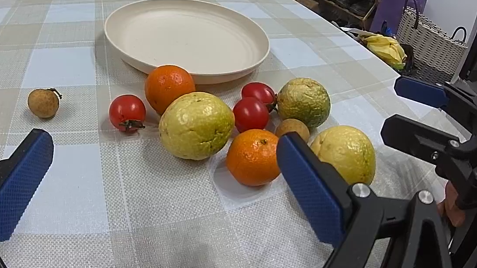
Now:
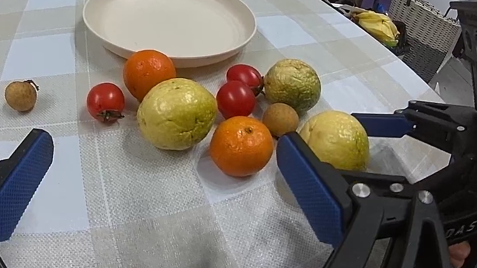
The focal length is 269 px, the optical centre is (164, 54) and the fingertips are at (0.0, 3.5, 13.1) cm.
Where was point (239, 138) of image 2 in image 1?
[255, 149]
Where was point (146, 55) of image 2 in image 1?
[168, 70]
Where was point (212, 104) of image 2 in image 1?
[230, 117]
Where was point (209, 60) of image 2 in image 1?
[226, 77]
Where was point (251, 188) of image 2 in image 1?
[264, 197]
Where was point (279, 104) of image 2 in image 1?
[291, 120]
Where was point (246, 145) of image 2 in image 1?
[261, 155]
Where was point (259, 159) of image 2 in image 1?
[273, 169]
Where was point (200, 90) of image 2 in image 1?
[219, 103]
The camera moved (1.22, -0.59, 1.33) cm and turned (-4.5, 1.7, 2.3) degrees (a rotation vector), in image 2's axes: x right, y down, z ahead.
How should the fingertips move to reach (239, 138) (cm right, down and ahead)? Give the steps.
Same point in image 1: (255, 149)
Lens distortion: too large to triangulate
Depth ≈ 17.8 cm
Right of the camera ≈ 5.3 cm
Down from the camera ≈ 6.0 cm
Offset = (right, down, depth) − fingertips = (5.3, 6.0, 17.8) − (0.0, 3.5, 13.1) = (5.3, 2.5, 4.7) cm
Would closing now pinch that exact spot? no
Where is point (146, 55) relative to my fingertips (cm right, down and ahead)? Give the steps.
Same point in image 1: (168, 70)
Lens distortion: small
Without the rotation = (168, 70) rotated by (4.5, -1.7, -2.3) degrees = (160, 49)
Parallax in x = 160 − 146 = 14 px
Pixels from centre = 160 − 164 = -4 px
Depth = (focal length × move right − pixels from centre × move ahead) / parallax = (269 × 1.22 − (-4) × 1.33) / 14 = (328.18 − (-5.32)) / 14 = 333.5 / 14 = 23.8 cm
Right of the camera = (x − centre x) × depth / focal length = (146 − 164) × 23.8 / 269 = -1.6 cm
Down from the camera = (y − centre y) × depth / focal length = (55 − 54) × 23.8 / 269 = 0.1 cm
Offset = (right, down, depth) − fingertips = (-1.6, 0.1, 23.8) − (0.0, 3.5, 13.1) = (-1.6, -3.4, 10.7) cm
Would closing now pinch that exact spot? no
